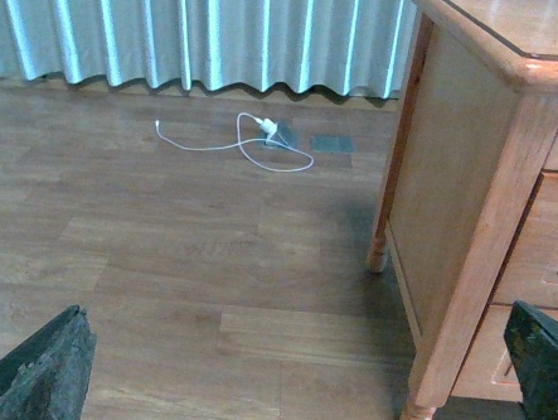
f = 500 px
distance from camera to the spot at [310, 373]: 77.2 centimetres.
distance from camera to the spot at [8, 295]: 86.4 centimetres.
distance from camera to the spot at [66, 92]: 169.8 centimetres.
distance from camera to the spot at [125, 87]: 177.1 centimetres.
distance from camera to the spot at [227, 391]: 73.1 centimetres.
distance from camera to the spot at [179, 387]: 73.1 centimetres.
the spot at [469, 389] z-depth: 60.7 centimetres.
